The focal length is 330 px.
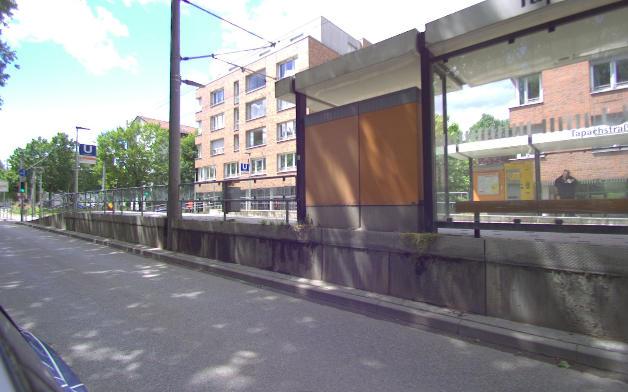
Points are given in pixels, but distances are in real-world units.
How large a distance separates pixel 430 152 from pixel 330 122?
68.9 inches

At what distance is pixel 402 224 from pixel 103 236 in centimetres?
1196

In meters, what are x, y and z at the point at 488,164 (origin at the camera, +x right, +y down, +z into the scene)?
(2.07, -0.34, 3.77)

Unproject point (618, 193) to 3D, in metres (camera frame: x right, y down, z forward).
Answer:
(3.03, -0.01, 3.20)

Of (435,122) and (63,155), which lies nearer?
(435,122)

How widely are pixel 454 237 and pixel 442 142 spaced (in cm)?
118

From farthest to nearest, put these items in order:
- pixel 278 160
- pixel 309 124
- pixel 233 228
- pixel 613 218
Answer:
1. pixel 278 160
2. pixel 233 228
3. pixel 309 124
4. pixel 613 218

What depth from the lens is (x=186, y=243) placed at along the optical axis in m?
8.13

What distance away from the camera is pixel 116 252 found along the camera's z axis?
9396mm

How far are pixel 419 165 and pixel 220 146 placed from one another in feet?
113

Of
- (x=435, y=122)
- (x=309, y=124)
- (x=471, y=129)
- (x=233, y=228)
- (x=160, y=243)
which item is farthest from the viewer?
(x=160, y=243)

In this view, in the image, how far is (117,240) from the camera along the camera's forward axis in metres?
11.0

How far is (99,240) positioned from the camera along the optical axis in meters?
11.4

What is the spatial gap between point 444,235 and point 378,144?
1.52 m

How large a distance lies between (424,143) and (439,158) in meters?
0.27

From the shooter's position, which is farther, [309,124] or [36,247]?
[36,247]

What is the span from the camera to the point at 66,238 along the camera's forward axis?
1326 centimetres

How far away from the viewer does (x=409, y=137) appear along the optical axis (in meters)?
4.38

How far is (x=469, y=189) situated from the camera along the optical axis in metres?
3.88

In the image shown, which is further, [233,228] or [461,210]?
[233,228]

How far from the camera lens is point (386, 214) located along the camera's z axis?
4583mm

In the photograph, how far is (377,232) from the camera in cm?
460

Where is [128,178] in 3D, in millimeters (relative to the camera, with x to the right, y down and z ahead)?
(-26020, -2301, 47095)
